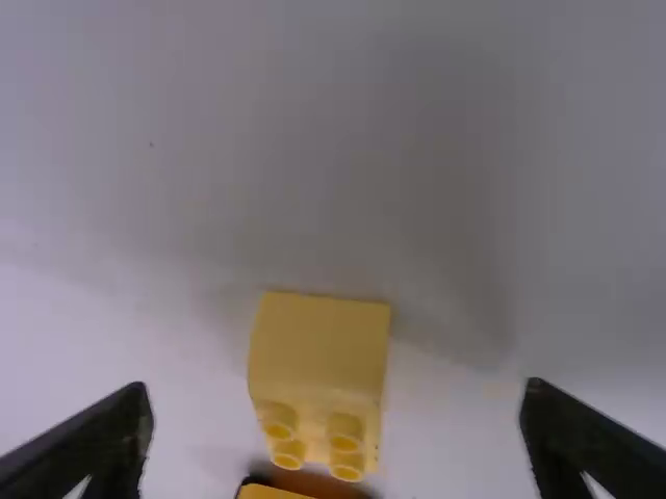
- side-to-side offset of the yellow block @ 318,355 from fingertips
- left: 0.4 centimeters
- In the hand cam, gripper up or down to aim squarely at the yellow block @ 318,355?
- up
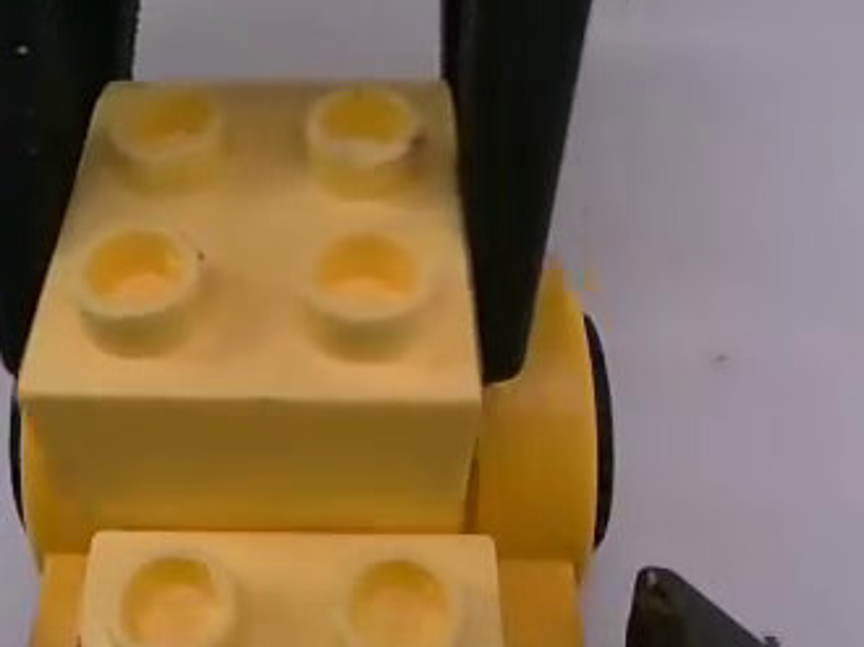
- side-to-side offset of the held block @ 252,263 from fingertips
- left: 0.4 centimeters
- In the hand cam, gripper up or down to aim squarely at the held block @ 252,263?
- up
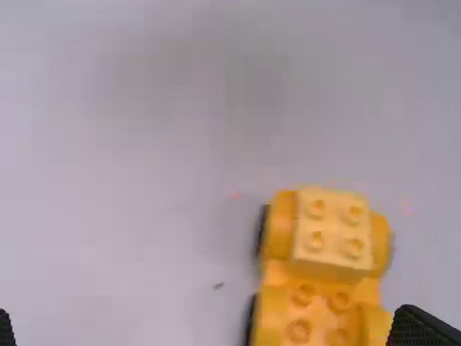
- side-to-side offset of the lighter yellow block @ 333,233 from fingertips
- right: 5.5 centimeters
